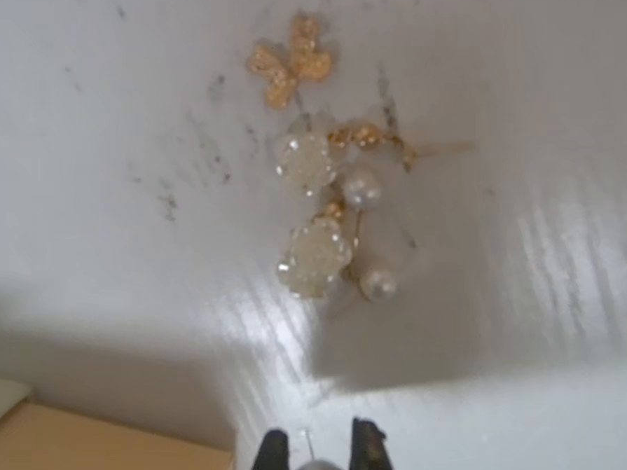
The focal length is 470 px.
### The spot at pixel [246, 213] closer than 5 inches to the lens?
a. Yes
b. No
a

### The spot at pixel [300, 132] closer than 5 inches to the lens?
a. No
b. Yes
b

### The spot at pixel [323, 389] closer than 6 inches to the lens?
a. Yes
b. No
a

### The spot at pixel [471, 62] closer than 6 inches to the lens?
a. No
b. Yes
b

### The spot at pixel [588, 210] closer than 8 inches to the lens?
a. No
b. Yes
b

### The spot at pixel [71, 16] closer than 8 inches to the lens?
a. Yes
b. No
a

